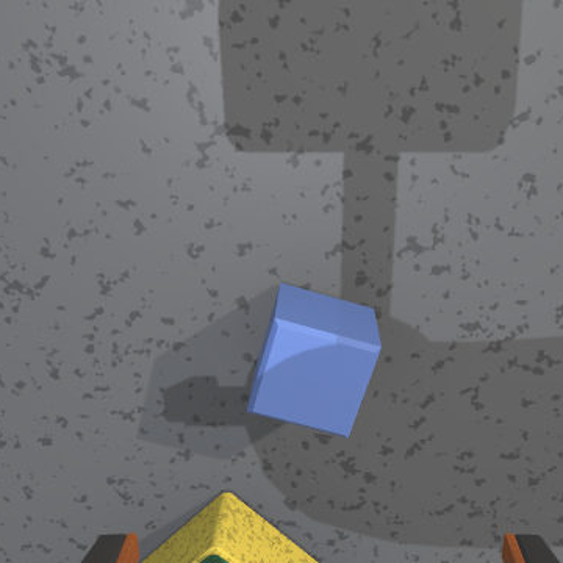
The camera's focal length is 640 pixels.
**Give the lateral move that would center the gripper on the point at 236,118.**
Left: 0.024 m.

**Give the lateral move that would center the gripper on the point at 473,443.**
Right: 0.052 m.

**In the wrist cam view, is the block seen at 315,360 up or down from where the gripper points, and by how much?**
Up: 0.015 m.

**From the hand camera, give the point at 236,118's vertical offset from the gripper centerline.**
Up: 0.076 m.

